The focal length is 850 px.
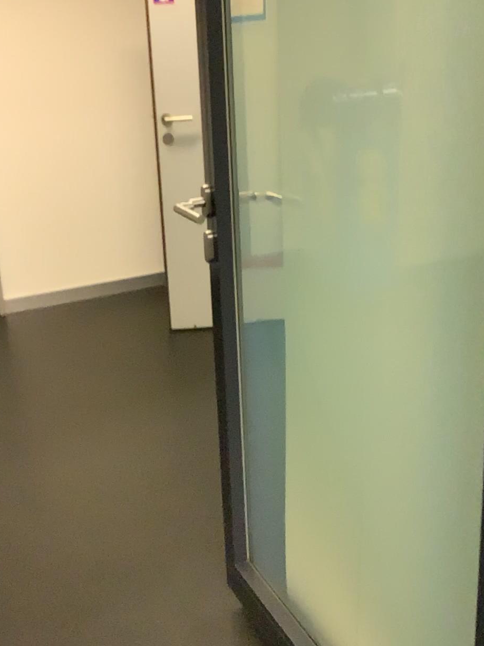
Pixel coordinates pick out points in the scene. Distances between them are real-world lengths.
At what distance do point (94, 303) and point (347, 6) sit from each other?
324 cm

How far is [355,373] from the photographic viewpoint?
1609 mm

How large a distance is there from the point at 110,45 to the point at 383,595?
3.34m

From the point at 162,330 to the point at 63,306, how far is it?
68cm

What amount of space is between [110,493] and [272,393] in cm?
108

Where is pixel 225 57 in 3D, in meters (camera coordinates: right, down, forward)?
(-0.03, -0.53, 1.65)

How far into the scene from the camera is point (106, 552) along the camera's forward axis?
2.40 m

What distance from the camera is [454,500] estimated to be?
4.65 feet

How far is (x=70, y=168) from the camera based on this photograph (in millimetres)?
4326

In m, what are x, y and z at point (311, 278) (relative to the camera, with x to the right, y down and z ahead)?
(0.14, -0.09, 1.65)

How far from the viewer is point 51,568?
2.34 meters

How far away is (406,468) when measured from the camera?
152 centimetres

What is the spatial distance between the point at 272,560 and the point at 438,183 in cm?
103

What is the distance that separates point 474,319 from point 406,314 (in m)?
0.17

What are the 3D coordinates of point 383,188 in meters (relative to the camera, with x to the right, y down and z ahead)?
(0.24, -0.22, 1.41)

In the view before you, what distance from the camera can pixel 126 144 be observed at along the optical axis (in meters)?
4.42

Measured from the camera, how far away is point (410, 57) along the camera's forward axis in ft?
4.20

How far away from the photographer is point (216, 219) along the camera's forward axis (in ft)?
5.85
